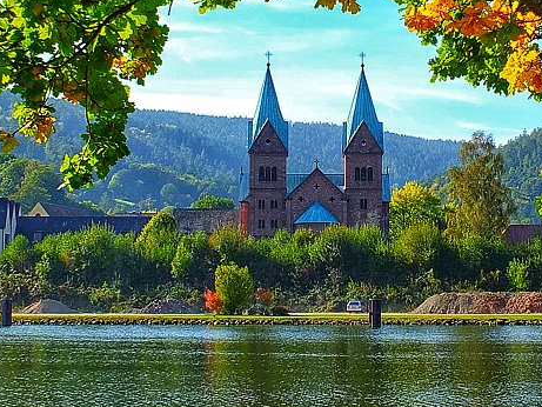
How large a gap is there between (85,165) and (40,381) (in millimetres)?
25530

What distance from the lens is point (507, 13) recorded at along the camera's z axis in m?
6.30

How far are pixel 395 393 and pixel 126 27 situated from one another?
21.2 metres

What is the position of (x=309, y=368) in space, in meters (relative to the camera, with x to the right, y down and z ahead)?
(1.34, 5.58, 32.61)

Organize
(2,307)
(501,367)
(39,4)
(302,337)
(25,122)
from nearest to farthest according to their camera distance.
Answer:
(39,4) < (25,122) < (501,367) < (302,337) < (2,307)

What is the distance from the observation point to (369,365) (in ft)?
112

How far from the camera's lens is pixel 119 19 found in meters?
5.43

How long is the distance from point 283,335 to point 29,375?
23.3 meters

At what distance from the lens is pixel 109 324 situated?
71671 millimetres

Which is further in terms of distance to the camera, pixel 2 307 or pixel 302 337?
pixel 2 307

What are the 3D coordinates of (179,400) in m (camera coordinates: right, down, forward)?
(-2.29, 4.99, 24.80)

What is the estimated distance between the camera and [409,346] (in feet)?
145

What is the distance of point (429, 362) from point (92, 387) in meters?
12.8

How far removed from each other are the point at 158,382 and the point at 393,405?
28.6 ft

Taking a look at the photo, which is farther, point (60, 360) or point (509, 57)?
point (60, 360)

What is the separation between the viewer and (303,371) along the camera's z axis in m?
31.8

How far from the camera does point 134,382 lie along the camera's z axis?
2927 cm

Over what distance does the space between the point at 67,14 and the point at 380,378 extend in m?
25.5

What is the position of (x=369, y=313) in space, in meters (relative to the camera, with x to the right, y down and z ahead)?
(7.02, 7.76, 67.67)

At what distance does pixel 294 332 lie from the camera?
57.3 metres

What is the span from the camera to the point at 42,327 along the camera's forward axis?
68490 mm

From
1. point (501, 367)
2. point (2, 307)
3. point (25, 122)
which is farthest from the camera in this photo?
point (2, 307)

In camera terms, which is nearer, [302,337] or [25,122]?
[25,122]
